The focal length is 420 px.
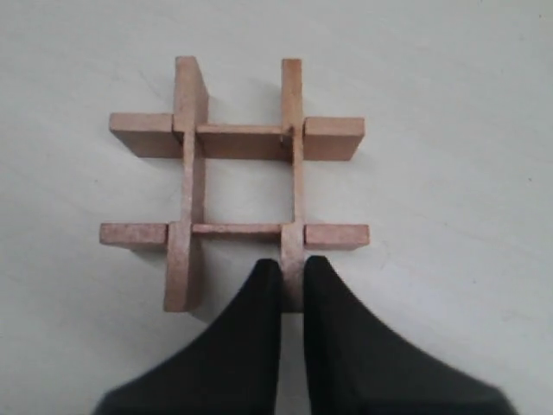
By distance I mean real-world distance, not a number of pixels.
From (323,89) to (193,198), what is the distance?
0.224 ft

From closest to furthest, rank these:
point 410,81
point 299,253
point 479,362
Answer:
point 299,253 < point 479,362 < point 410,81

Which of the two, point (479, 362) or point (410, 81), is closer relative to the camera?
point (479, 362)

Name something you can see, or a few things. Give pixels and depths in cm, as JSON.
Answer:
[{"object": "wooden lattice puzzle", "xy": [241, 131], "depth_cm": 12.1}]

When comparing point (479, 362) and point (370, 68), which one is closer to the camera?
point (479, 362)

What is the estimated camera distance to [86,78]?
0.15 m

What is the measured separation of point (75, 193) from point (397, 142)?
4.41 inches

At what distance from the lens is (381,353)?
69 millimetres

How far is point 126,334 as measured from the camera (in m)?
0.13

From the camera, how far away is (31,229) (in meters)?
0.14

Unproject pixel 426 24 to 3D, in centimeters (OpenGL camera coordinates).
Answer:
(5.7, 6.3, -16.3)

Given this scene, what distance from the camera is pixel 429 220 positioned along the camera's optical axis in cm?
14.5

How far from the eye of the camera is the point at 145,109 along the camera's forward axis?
15.2cm

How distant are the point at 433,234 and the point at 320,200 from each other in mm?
39

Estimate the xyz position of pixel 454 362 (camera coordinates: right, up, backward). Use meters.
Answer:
(0.056, -0.054, -0.135)

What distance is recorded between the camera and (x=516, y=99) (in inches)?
6.15

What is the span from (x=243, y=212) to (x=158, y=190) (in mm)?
30

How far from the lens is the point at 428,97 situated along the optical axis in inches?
6.12
